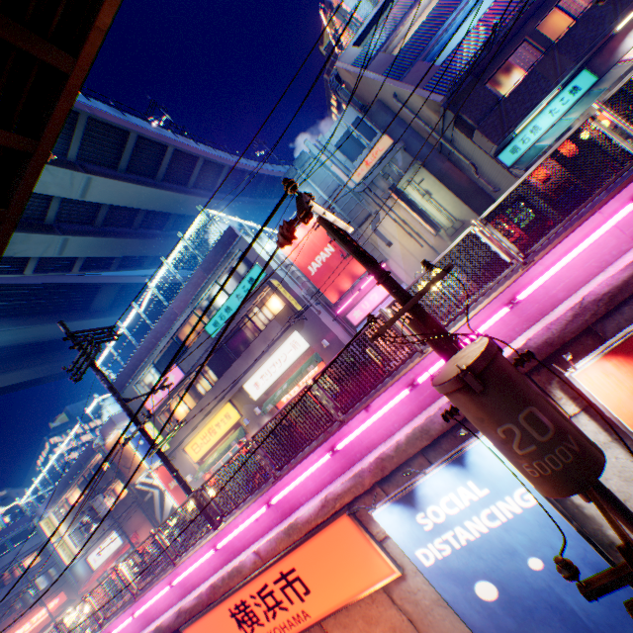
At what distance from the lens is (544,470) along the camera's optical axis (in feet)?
10.6

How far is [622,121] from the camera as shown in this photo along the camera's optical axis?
520 cm

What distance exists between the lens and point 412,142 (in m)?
19.6

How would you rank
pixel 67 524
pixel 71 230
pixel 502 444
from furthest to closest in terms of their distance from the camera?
pixel 67 524
pixel 71 230
pixel 502 444

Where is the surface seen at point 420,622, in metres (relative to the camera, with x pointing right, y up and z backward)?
(2.19, -6.42, -6.63)

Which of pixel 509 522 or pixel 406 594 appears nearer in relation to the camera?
pixel 509 522

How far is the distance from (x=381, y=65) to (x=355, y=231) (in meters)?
9.48

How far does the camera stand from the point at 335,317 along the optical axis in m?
19.4

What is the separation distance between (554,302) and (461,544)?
4.53 meters

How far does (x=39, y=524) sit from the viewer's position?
3362cm

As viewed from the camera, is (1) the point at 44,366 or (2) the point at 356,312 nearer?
(2) the point at 356,312

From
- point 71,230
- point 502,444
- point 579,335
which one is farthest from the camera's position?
point 71,230

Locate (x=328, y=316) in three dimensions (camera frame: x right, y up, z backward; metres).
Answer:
(0.76, -0.03, -19.53)

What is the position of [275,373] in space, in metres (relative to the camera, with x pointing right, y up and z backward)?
(-2.56, -3.54, -19.70)

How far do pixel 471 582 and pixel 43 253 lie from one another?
101 feet

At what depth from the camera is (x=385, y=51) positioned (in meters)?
18.5

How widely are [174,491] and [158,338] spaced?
1483 cm

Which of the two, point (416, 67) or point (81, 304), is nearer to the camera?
point (416, 67)

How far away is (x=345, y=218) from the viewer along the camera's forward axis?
1895 cm

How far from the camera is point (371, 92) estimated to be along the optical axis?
20.0 metres

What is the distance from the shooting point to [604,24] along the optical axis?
12.0 metres

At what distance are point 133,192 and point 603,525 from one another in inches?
1216

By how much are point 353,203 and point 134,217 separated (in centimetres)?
2205
